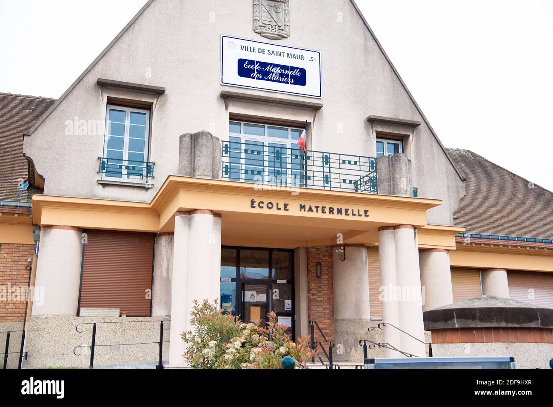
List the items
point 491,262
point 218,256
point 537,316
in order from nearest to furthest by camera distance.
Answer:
point 537,316 → point 218,256 → point 491,262

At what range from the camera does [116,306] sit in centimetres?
1360

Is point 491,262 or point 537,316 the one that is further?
point 491,262

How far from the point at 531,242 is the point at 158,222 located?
12833 mm

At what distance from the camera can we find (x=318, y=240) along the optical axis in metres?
16.1

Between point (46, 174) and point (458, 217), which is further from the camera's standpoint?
point (458, 217)

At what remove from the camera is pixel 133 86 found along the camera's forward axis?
1433 centimetres

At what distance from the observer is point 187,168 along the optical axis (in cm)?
1197

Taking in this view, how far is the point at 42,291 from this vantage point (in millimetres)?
12867

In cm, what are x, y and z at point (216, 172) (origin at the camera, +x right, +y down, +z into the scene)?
(-132, -68, 1217)

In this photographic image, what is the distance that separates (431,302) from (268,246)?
5033 mm

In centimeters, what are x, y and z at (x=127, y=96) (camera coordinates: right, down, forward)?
(-386, -277, 1441)

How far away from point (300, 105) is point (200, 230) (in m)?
5.79

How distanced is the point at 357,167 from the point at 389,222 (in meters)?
2.91

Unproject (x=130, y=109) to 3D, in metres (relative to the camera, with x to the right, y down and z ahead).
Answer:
(-3.88, -2.50, 14.80)

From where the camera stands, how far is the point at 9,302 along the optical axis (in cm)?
1418

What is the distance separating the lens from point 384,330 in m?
13.0

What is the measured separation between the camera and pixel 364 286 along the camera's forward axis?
15875 mm

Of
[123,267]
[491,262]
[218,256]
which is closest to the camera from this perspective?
[218,256]

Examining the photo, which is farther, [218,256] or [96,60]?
[96,60]

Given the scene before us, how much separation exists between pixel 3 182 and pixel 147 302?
548 cm

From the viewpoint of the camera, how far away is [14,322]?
14.0 m

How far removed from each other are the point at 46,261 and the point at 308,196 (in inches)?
249
